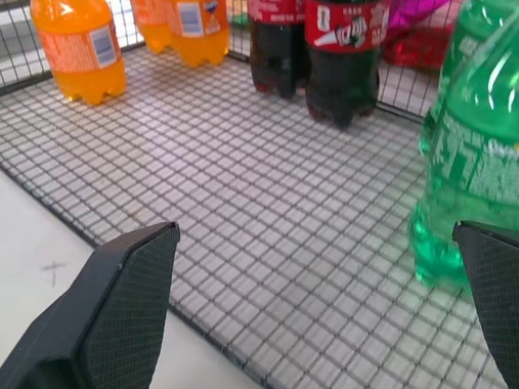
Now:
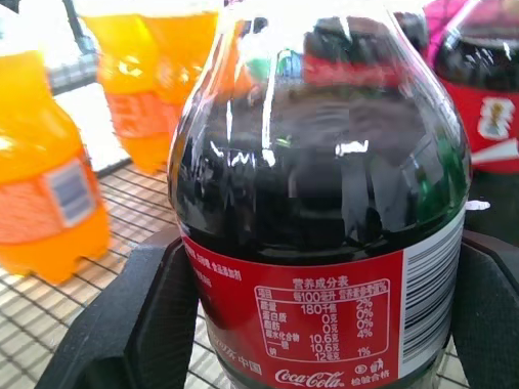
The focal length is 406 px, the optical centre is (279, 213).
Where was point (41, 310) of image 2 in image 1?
[82, 116]
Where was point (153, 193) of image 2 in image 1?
[155, 65]
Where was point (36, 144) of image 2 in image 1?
[84, 13]
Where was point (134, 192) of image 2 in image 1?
[143, 63]
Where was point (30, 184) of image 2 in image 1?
[80, 36]
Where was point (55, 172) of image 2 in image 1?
[95, 31]
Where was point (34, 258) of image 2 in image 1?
[80, 85]
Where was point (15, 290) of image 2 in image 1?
[68, 106]
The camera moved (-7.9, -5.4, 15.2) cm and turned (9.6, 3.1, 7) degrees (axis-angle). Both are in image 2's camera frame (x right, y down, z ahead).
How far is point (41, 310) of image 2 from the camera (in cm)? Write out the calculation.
Same point in image 1: (82, 116)
Lens distortion: small
Corrected for the turn = (82, 116) rotated by (-9.6, -3.1, -7) degrees = (52, 210)
Shift in y = 210 − 310 = -100 px
Pixels from centre = 210 − 213 = -3 px
Depth = (focal length × move down − pixels from centre × move ahead) / shift = (406 × (-5.4) − (-3) × 15.2) / (-100) = (-2192.4 − (-45.6)) / (-100) = -2146.8 / (-100) = 21.5 cm
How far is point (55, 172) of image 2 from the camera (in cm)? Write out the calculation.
Same point in image 1: (95, 31)
Lens distortion: small
Corrected for the turn = (95, 31) rotated by (-9.6, -3.1, -7) degrees = (62, 128)
Shift in y = 128 − 172 = -44 px
Pixels from centre = 128 − 213 = -85 px
Depth = (focal length × move down − pixels from centre × move ahead) / shift = (406 × (-5.4) − (-85) × 15.2) / (-44) = (-2192.4 − (-1292)) / (-44) = -900.4 / (-44) = 20.5 cm
